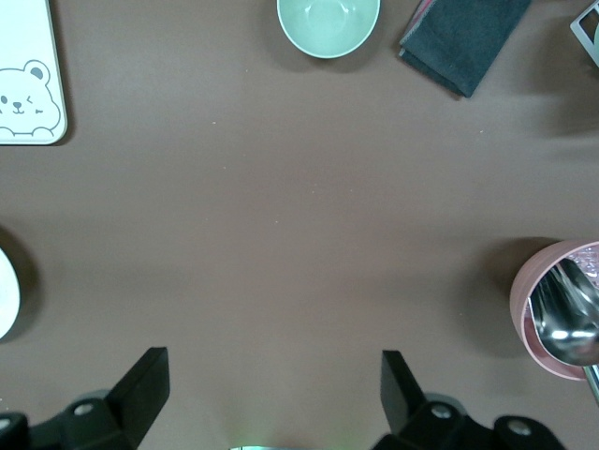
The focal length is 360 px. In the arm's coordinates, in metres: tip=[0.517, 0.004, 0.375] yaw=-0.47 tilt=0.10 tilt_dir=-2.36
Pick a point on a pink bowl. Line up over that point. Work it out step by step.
Pink bowl: at (537, 266)
Spot straight below the gripper: (300, 212)
Offset right in the image ≈ 0.313 m
Offset up in the image ≈ -0.062 m
Image right, in the arm's axes = (cos(yaw), sin(yaw)) = (cos(-0.47), sin(-0.47)) = (0.892, -0.453)
Image up, in the arm's axes = (-sin(yaw), cos(yaw)) = (0.453, 0.892)
Move = offset right · image right + offset up · image up = 0.313 · (0.892, -0.453) + (-0.062) · (0.453, 0.892) = (0.251, -0.197) m
Target = tip + move = (0.517, 0.004) + (0.251, -0.197) = (0.768, -0.193) m
Distance to move = √(0.251² + (-0.197)²) = 0.319 m
Already lined up (within 0.02 m)? 0.319 ≥ 0.02, so no
